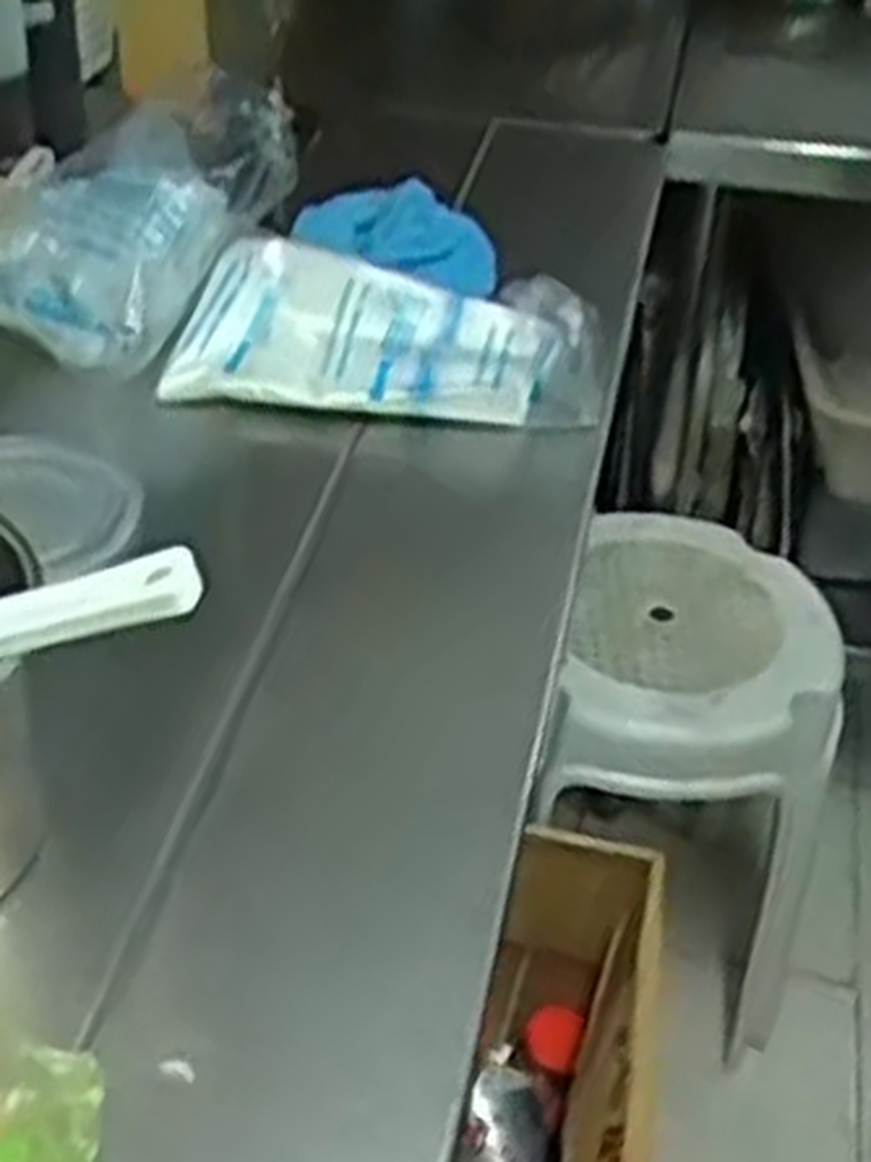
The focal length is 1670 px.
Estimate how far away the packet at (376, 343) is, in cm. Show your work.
Opposite edges: (166, 359), (599, 392)
Real span: about 26.5 cm
Span in pixels = sqrt((599 - 166)^2 + (392 - 359)^2) = 434 px
Distance from the camera = focal length * real span / span in pixels = 1670 * 26.5 / 434 = 102.0 cm
